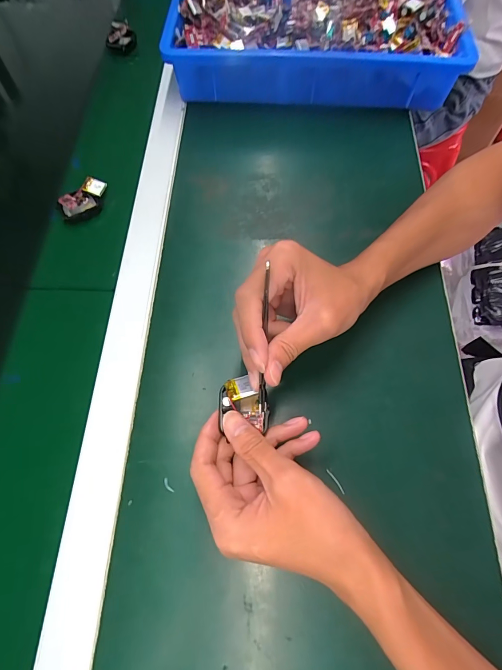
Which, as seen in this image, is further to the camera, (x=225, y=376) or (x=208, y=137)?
(x=208, y=137)

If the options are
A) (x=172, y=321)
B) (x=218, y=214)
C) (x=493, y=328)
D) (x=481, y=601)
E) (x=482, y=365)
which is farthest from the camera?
(x=493, y=328)

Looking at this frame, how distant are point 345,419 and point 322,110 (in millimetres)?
400

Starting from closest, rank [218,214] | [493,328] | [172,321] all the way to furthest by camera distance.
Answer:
[172,321]
[218,214]
[493,328]

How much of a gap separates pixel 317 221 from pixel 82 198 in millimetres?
265

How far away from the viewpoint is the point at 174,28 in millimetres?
461

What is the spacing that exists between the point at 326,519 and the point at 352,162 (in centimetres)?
40.6

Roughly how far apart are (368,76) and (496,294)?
0.514m

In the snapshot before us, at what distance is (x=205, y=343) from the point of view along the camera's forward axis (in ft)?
1.091

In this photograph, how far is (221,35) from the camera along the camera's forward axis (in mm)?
441

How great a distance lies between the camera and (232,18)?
46.6 cm

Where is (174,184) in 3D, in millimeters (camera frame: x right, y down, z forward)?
(-91, -175, 424)

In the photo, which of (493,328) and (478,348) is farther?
(493,328)

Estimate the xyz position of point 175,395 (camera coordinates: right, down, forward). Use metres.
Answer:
(-0.069, 0.056, 0.308)

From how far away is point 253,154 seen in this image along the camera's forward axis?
455 mm

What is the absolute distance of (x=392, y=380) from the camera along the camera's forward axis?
1.020 feet

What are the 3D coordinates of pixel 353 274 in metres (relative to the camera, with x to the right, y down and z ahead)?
(0.082, -0.047, 0.282)

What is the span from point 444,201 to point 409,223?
0.044m

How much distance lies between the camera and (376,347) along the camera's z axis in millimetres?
328

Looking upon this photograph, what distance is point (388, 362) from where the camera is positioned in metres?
0.321

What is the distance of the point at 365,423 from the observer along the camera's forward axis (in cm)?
29.6

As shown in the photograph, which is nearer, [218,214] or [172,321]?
[172,321]

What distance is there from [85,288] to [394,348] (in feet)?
1.049
